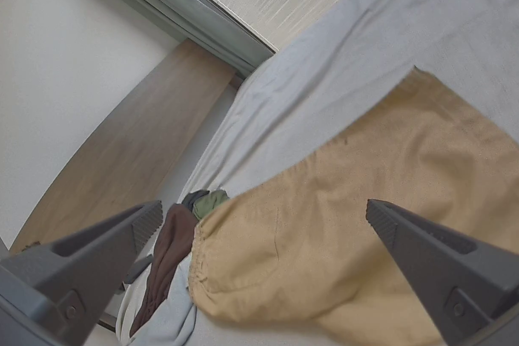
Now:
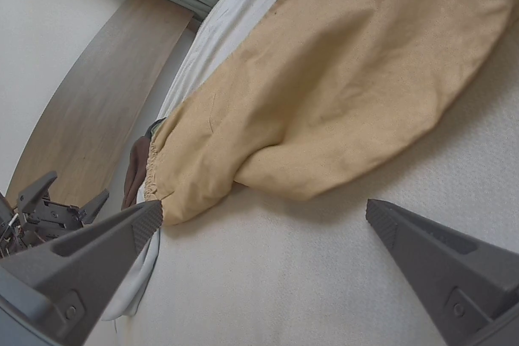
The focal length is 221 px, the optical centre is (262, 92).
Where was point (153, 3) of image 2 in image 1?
[199, 56]
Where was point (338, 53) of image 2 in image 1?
hidden
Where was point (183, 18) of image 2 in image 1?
[226, 74]
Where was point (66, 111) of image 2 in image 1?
[102, 152]
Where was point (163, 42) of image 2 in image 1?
[204, 97]
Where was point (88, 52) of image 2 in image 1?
[131, 97]
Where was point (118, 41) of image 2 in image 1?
[162, 90]
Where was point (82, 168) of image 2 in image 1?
[109, 211]
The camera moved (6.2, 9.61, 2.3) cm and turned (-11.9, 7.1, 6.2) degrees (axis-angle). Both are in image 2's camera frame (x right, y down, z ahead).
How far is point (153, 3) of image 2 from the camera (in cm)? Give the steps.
Match in image 1: (199, 56)
Lens distortion: too large to triangulate
Depth ≈ 118.5 cm
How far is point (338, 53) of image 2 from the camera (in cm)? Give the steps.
Match in image 1: hidden, so can't triangulate
Depth ≈ 13.9 cm
